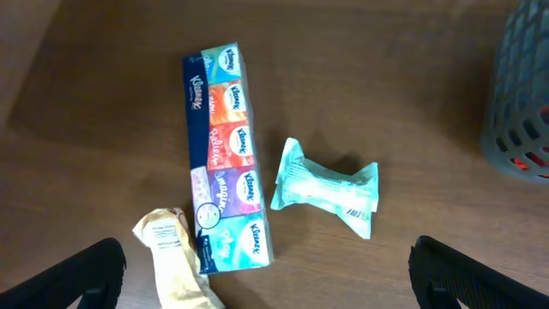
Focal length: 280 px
[request] I'd like the distance from the camera to the Kleenex tissue pack @ (225, 154). Roughly is fine.
[reply] approx. 31 cm
[request] How wide should I open the fingers to get around the Kleenex tissue pack @ (225, 154)? Roughly is fine.
[reply] approx. 7 cm
[request] How long is the Kleenex tissue pack @ (225, 154)? Roughly is fine.
[reply] approx. 26 cm
[request] Quick one: depth of the cream packet @ (171, 257)? Roughly is fine.
[reply] approx. 28 cm
[request] Need depth of the teal packet @ (330, 186) from the camera. Roughly is fine.
[reply] approx. 29 cm
